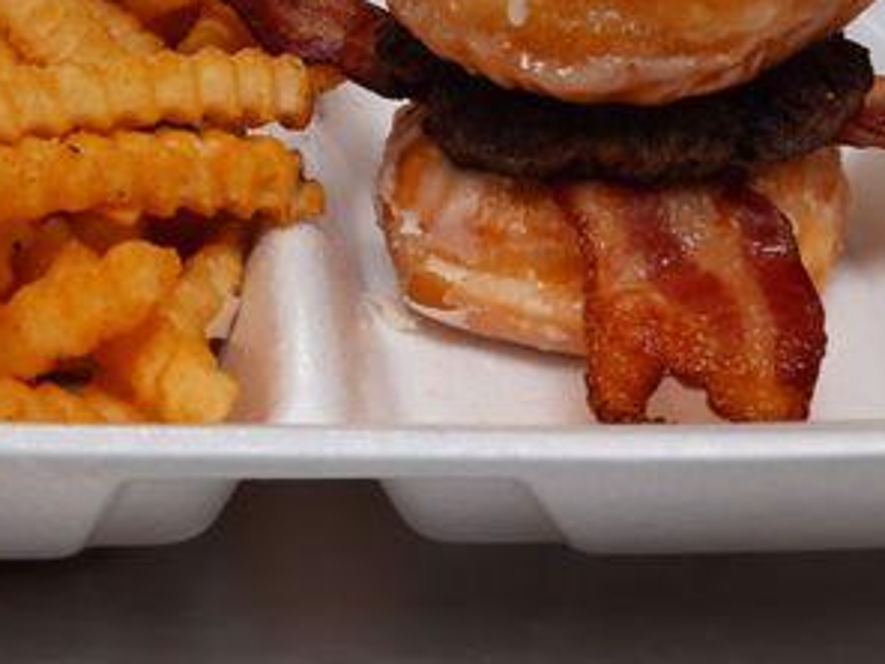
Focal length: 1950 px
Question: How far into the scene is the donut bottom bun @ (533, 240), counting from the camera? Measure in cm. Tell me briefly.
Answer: Approximately 37.6 centimetres.

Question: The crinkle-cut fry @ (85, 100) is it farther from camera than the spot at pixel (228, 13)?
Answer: no

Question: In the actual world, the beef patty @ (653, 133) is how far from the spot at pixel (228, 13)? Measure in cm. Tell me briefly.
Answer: Roughly 10.8 centimetres in a straight line.

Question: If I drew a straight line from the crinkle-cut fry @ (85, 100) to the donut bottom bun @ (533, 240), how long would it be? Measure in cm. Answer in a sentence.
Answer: They're about 9.1 centimetres apart.

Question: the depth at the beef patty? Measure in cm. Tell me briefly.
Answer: About 36.7 centimetres from the camera.

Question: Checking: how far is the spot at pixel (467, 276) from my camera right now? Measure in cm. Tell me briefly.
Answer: Approximately 38.0 centimetres.

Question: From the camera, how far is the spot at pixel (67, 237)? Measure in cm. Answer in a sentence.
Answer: Its depth is about 34.6 centimetres.

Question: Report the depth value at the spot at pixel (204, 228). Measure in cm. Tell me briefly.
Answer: 37.9 centimetres from the camera.

